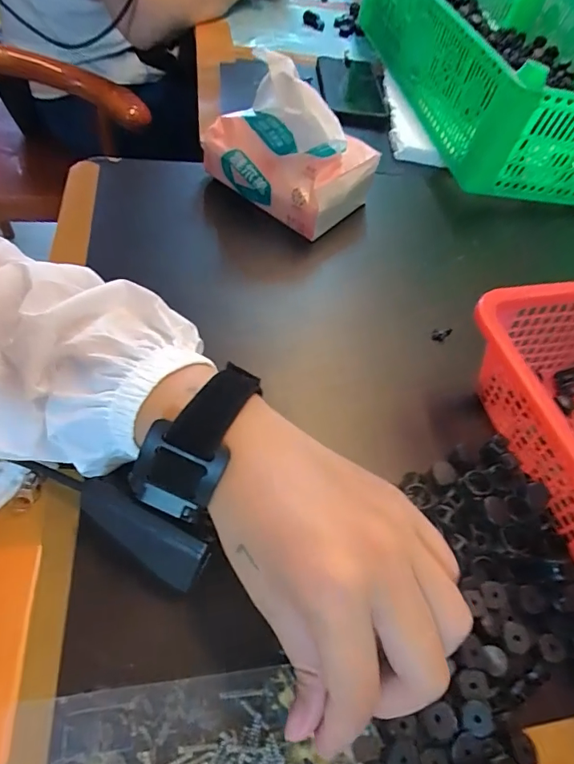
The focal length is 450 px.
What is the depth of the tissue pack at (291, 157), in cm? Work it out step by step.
Edge pixels: (219, 116), (359, 207)
True size ~ 15.3 cm
Size in the image = sqrt((359 - 219)**2 + (207 - 116)**2) = 167 px
Depth = focal length * true size / size in the image = 450 * 15.3 / 167 = 41.2 cm
